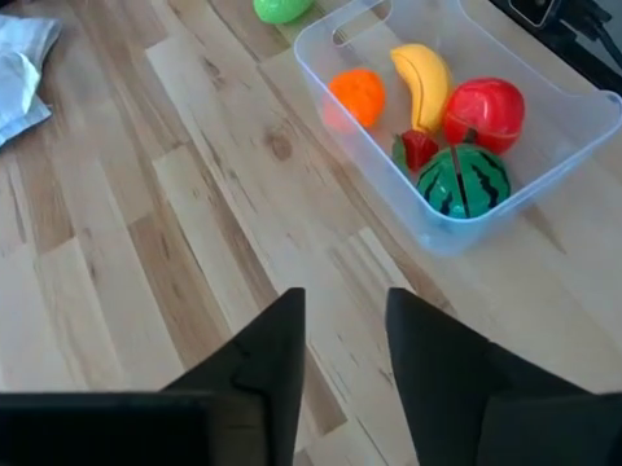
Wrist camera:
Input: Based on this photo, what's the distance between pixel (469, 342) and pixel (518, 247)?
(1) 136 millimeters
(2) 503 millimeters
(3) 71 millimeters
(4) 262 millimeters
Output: (4) 262 millimeters
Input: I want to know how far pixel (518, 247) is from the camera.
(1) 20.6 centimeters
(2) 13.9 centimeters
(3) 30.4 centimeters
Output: (3) 30.4 centimeters
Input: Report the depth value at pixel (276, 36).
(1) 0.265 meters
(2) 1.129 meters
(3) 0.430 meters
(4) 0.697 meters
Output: (3) 0.430 meters
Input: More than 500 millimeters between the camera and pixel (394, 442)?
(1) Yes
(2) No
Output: (2) No
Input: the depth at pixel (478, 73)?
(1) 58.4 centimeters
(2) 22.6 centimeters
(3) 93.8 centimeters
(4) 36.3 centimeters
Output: (4) 36.3 centimeters
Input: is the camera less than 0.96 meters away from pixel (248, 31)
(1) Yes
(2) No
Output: (1) Yes
